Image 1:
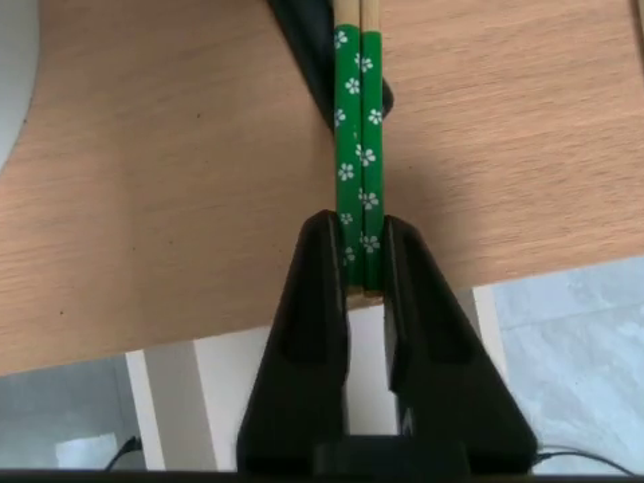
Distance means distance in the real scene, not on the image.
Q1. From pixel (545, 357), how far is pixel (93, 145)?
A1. about 0.979m

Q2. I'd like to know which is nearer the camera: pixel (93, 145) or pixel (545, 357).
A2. pixel (93, 145)

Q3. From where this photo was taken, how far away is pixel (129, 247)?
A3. about 0.138m

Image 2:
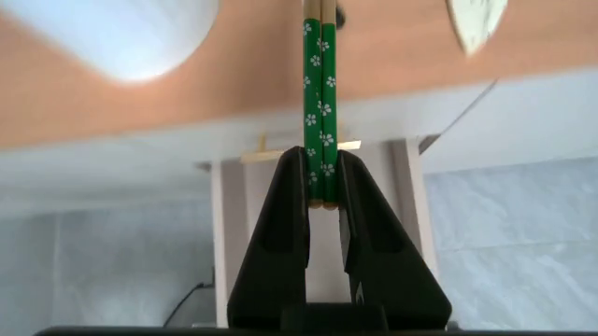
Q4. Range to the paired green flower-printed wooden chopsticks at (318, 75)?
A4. about 0.124m

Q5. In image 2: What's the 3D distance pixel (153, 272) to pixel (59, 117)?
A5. about 0.872m

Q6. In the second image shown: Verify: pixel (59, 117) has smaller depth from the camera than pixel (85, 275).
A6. yes

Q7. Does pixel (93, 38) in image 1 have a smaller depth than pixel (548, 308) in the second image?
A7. yes

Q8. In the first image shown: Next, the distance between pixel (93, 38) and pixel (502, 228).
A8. about 0.140m

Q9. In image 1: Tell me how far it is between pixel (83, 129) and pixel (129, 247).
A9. about 0.039m

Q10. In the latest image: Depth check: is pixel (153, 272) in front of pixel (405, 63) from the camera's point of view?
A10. no

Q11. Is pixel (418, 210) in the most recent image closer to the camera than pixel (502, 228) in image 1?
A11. no

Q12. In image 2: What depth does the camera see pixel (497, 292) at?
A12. about 0.895m

